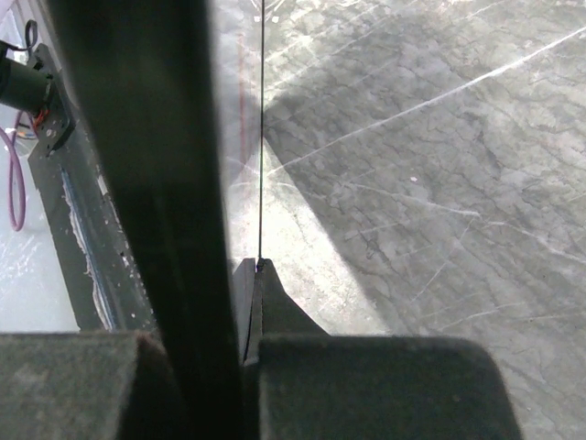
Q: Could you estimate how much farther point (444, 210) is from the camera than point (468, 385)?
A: 0.229m
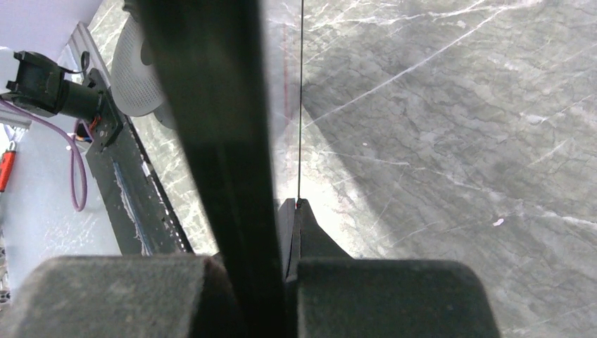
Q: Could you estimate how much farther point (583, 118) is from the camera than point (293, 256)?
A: 0.137m
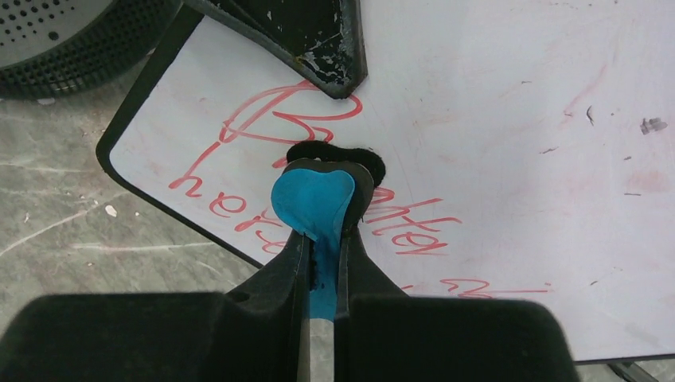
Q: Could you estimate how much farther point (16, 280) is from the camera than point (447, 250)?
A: 0.048m
